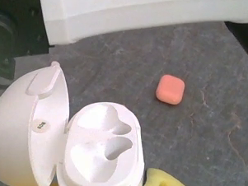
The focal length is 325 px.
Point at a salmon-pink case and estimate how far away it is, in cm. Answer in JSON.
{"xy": [168, 88], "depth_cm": 55.3}
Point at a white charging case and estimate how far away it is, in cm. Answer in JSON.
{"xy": [98, 165], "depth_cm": 7.9}
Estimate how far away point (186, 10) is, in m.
0.246
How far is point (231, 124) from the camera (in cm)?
53.4
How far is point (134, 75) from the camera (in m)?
0.596
